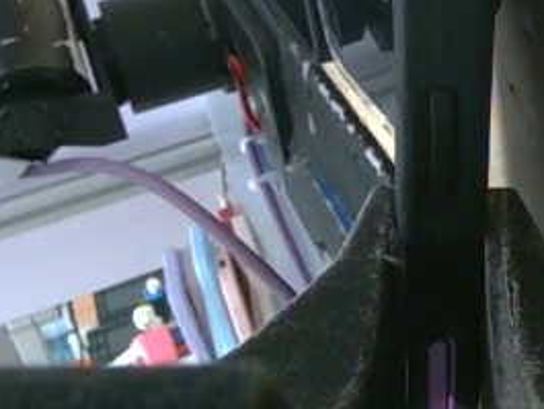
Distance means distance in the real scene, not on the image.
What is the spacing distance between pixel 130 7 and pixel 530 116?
1.093ft

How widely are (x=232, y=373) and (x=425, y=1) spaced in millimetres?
71

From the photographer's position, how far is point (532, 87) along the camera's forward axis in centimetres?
16.5

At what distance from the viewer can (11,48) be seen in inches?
17.19

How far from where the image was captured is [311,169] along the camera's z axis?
41.0 cm

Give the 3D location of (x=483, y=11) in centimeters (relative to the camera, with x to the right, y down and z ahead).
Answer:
(2.4, -2.2, 9.8)

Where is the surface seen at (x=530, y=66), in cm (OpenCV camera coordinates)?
(4.9, -2.6, 16.3)

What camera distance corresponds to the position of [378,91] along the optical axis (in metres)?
0.262

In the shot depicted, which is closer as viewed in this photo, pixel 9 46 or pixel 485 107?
pixel 485 107

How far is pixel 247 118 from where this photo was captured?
0.537 meters

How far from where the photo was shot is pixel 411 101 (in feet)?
0.344

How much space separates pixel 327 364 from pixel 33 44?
388 mm

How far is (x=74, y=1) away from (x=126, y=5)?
28 millimetres

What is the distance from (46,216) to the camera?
3.002 ft

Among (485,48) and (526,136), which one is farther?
(526,136)

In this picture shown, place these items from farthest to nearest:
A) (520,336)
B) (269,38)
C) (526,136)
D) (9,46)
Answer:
(9,46) → (269,38) → (526,136) → (520,336)

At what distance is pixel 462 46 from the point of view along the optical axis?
10.0 cm

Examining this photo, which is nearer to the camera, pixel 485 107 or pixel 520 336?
pixel 520 336

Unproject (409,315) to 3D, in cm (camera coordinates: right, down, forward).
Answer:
(1.4, 1.1, 9.1)

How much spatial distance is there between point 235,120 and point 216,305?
18.0cm

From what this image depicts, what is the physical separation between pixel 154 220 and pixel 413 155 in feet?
2.883

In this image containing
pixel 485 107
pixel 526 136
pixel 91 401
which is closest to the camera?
pixel 91 401

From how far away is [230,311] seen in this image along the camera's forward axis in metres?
0.772
